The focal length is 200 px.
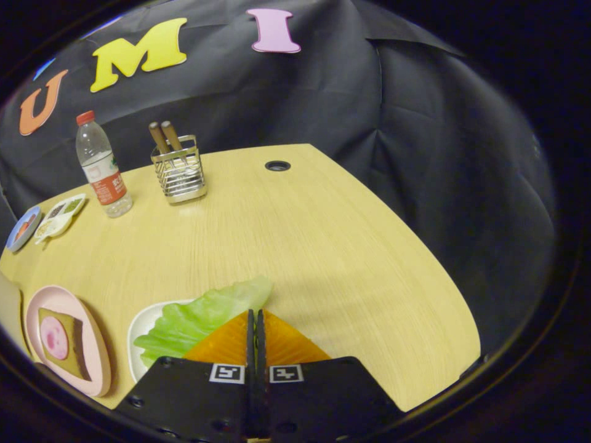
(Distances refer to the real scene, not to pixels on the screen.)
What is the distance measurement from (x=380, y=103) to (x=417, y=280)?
765 millimetres

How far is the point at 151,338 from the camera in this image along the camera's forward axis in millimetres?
103

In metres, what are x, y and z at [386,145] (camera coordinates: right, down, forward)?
(0.374, -0.342, 0.675)

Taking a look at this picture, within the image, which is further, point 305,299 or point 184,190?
point 184,190

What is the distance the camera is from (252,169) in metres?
0.434

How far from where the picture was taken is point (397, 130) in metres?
0.594

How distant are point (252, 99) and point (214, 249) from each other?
599 millimetres

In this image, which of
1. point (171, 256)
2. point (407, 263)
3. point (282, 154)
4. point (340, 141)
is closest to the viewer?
point (171, 256)

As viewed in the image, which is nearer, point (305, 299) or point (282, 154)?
point (305, 299)

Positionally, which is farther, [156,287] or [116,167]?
[116,167]

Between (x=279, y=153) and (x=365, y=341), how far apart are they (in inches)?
20.74

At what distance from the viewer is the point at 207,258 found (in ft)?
0.722

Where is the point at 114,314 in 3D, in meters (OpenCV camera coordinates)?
(-0.199, 0.124, 0.126)

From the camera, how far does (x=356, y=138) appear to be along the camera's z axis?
2.361ft

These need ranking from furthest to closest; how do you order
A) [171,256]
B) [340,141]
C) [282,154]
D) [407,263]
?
[340,141] → [282,154] → [407,263] → [171,256]

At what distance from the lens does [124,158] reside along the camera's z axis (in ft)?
1.515

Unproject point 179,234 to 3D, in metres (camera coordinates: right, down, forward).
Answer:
(-0.165, 0.020, 0.248)

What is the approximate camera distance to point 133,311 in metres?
0.140

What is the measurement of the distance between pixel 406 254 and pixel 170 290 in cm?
31.5

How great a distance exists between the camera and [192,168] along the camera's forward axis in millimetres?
293

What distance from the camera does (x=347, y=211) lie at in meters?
0.329

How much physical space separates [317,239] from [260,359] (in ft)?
0.672

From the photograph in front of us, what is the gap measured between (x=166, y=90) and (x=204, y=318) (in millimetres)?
712
